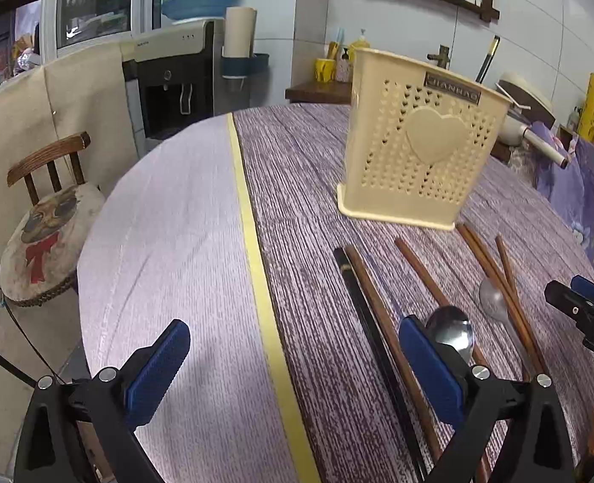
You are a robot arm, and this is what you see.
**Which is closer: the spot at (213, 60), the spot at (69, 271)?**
spot at (69, 271)

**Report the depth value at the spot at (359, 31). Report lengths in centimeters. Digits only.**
86.6

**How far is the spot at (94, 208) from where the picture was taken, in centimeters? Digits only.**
40.1

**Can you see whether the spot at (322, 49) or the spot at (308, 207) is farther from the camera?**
spot at (322, 49)

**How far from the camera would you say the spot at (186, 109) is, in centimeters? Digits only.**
70.1

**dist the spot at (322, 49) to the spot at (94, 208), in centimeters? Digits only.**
108.8

